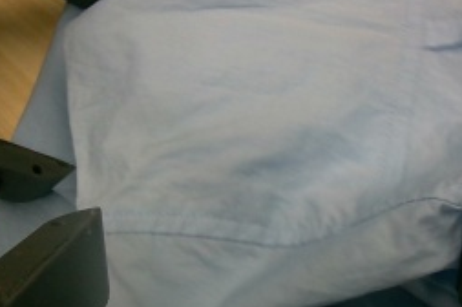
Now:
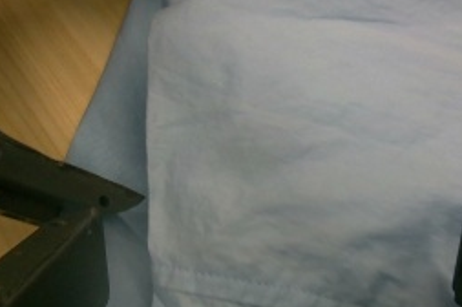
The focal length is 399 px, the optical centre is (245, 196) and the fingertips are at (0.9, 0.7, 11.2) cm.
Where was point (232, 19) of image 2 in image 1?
[129, 17]
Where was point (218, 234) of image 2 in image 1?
[130, 180]
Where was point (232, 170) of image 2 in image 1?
[139, 130]
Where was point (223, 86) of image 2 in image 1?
[126, 69]
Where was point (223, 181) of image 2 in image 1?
[132, 140]
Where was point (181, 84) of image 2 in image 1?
[93, 73]
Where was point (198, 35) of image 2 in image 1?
[102, 33]
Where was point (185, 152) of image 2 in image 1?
[101, 125]
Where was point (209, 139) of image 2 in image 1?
[118, 111]
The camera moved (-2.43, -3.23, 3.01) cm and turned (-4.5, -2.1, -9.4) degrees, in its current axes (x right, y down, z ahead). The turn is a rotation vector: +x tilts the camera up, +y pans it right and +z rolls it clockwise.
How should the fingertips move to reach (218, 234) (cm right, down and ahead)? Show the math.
Same point in image 1: (130, 180)
Lens distortion: small
Corrected for the turn = (130, 180) rotated by (4.5, 2.1, 9.4) degrees = (151, 131)
Disparity in y = 131 - 234 = -103 px
Pixels from centre = 131 - 196 = -65 px
Depth = (focal length * move down - pixels from centre * move ahead) / disparity = (399 * (-3.23) - (-65) * 3.01) / (-103) = (-1288.77 - (-195.65)) / (-103) = -1093.12 / (-103) = 10.6 cm
Right of the camera = (x - centre x) * depth / focal length = (218 - 245) * 10.6 / 399 = -0.7 cm
Down from the camera = (y - centre y) * depth / focal length = (234 - 196) * 10.6 / 399 = 1.0 cm
From the fingertips = (right, down, depth) - fingertips = (-0.7, 1.0, 10.6) - (0.9, 0.7, 11.2) = (-1.6, 0.3, -0.6) cm
If I closed now, would that point be between the fingertips? yes
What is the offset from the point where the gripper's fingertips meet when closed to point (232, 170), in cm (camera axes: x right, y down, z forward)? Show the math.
Same point in image 1: (139, 130)
Lens distortion: small
Corrected for the turn = (139, 130) rotated by (4.5, 2.1, 9.4) degrees = (168, 83)
Disparity in y = 83 - 170 = -87 px
Pixels from centre = 83 - 196 = -113 px
Depth = (focal length * move down - pixels from centre * move ahead) / disparity = (399 * (-3.23) - (-113) * 3.01) / (-87) = (-1288.77 - (-340.13)) / (-87) = -948.64 / (-87) = 10.9 cm
Right of the camera = (x - centre x) * depth / focal length = (232 - 245) * 10.9 / 399 = -0.4 cm
Down from the camera = (y - centre y) * depth / focal length = (170 - 196) * 10.9 / 399 = -0.7 cm
From the fingertips = (right, down, depth) - fingertips = (-0.4, -0.7, 10.9) - (0.9, 0.7, 11.2) = (-1.3, -1.4, -0.3) cm
If I closed now, would that point be between the fingertips? maybe
